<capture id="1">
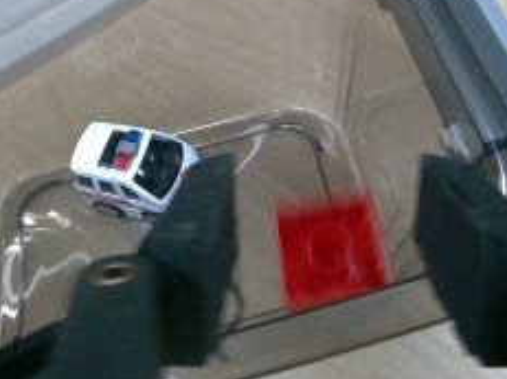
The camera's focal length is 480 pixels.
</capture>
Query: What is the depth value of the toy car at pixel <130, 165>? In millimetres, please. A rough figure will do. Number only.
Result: 229
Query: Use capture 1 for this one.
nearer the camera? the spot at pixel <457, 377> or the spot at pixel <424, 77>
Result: spot at pixel <424, 77>
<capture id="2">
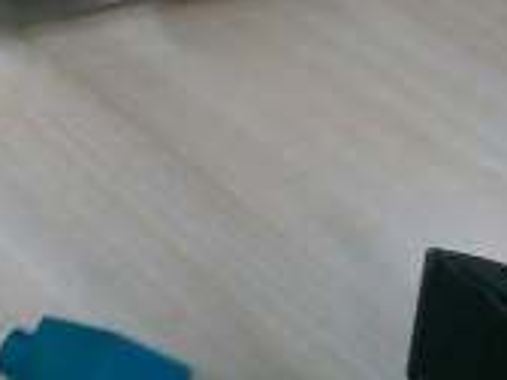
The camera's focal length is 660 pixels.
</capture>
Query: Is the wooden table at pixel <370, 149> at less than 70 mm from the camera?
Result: no
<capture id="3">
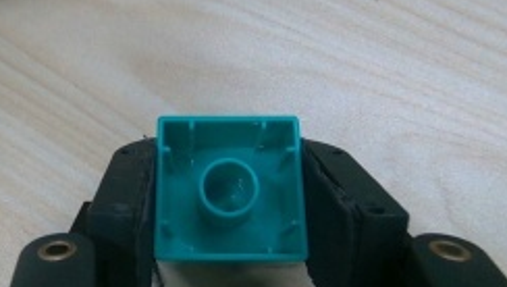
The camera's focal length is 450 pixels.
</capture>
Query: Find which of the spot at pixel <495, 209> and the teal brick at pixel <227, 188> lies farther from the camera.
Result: spot at pixel <495, 209>
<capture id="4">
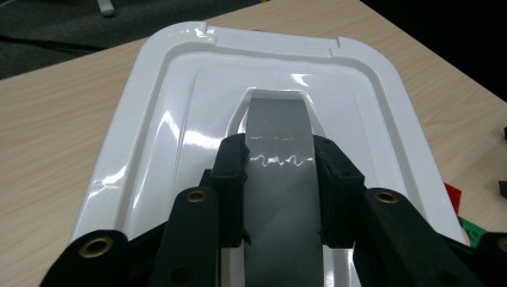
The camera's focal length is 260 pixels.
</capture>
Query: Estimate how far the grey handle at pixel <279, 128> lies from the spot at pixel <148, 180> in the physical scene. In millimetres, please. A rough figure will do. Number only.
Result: 78
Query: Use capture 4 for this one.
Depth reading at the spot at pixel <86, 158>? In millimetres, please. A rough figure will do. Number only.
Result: 287
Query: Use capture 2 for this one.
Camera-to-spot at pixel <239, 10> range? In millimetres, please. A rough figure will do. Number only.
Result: 163
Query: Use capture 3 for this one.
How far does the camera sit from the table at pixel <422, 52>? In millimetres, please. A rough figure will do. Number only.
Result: 141
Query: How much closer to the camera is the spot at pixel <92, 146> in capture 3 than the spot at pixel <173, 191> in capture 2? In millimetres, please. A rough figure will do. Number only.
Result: 21
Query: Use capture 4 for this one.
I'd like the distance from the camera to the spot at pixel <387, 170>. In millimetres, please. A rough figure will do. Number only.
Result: 159
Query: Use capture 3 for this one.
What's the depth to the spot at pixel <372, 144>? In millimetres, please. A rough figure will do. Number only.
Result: 129
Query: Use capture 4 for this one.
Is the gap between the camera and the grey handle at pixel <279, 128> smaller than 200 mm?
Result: yes
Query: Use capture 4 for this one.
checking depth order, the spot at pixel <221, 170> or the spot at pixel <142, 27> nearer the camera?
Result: spot at pixel <221, 170>
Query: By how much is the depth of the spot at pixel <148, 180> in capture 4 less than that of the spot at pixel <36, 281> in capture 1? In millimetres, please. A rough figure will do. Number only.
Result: 115
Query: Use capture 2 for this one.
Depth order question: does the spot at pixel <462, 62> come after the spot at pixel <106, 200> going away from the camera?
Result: yes
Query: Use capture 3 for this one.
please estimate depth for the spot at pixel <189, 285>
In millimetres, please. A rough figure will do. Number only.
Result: 111
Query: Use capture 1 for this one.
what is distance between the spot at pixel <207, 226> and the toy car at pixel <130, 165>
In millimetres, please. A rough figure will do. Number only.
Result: 160
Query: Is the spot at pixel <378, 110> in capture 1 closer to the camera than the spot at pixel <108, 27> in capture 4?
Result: yes
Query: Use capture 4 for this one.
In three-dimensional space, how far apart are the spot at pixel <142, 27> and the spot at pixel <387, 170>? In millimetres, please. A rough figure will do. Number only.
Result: 1568
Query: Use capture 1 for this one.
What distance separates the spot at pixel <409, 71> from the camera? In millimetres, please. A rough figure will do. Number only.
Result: 154
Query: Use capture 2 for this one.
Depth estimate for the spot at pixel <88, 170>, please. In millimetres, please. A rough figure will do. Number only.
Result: 141
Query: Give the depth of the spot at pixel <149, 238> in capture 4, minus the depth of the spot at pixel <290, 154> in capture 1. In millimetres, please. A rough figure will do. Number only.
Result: -194
